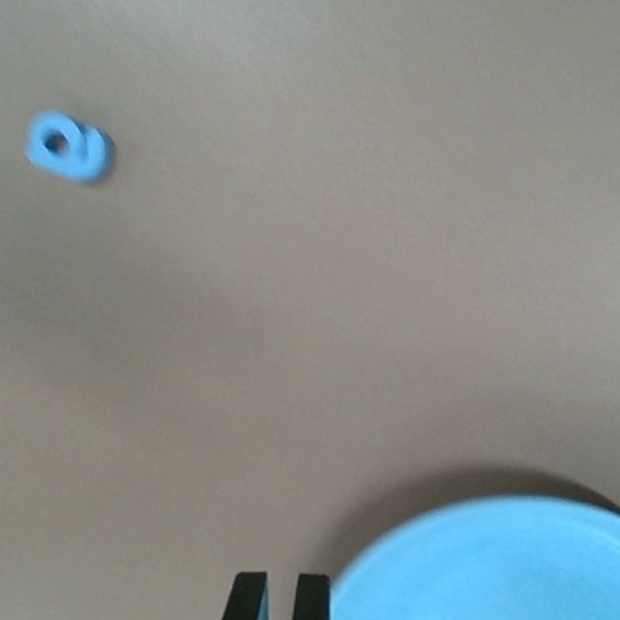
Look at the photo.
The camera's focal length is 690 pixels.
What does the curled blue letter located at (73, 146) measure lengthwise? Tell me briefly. 3.8 centimetres, roughly.
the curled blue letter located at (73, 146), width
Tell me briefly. I'd put it at 2.3 centimetres.
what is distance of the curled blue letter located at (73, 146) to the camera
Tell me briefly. Somewhere near 29.3 centimetres.
